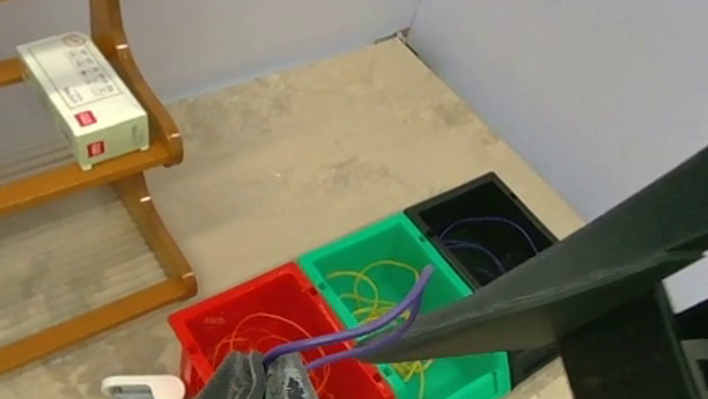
Operator: Which direction on screen, down or up, brings the small white box seen at [103, 119] to the black bin seen at [477, 223]?
Robot: Down
Operator: The black bin seen at [477, 223] stays put; if you carried the small white box seen at [103, 119] there, would you move it right or left across the image?
Robot: Right
Operator: Is the small white box seen at [103, 119] small enough across to fit between gripper fingers set to 4 centimeters? (Y/N)
Robot: N
